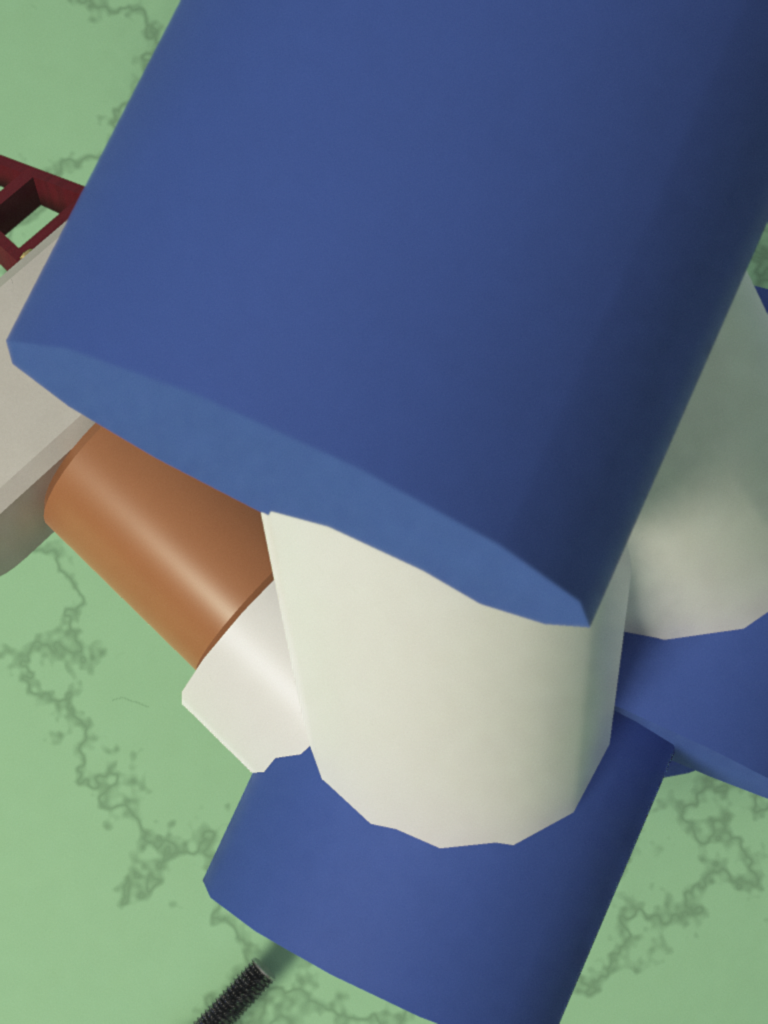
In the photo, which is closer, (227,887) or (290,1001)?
(227,887)

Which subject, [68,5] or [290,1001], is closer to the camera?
[290,1001]

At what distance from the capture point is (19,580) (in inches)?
22.73

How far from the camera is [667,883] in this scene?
1.833 ft

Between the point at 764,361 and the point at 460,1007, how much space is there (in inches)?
6.81

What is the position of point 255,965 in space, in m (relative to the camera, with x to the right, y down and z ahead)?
(-0.047, 0.168, 0.540)

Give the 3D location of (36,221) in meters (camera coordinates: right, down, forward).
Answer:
(-0.143, -0.119, 0.600)

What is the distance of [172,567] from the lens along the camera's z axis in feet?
1.29

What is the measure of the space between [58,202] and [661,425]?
27.7cm

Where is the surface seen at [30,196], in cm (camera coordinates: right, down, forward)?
(-10.8, -9.6, 44.5)

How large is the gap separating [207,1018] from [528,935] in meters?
0.22

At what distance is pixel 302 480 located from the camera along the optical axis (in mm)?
224

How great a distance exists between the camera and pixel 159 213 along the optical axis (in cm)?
20.4

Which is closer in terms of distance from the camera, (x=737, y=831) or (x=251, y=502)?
(x=251, y=502)

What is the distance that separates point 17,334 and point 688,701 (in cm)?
20.0

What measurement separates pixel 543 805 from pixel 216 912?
24.4 centimetres

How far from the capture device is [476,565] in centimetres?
22.8

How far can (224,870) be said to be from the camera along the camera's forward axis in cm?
38.3

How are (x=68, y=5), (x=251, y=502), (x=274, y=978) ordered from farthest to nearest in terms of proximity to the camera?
(x=68, y=5)
(x=274, y=978)
(x=251, y=502)

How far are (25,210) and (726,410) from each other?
0.26m

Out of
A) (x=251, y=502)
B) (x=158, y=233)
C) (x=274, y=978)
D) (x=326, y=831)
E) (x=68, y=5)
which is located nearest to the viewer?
(x=158, y=233)

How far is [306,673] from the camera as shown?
32.8cm

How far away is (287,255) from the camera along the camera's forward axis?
0.638 feet
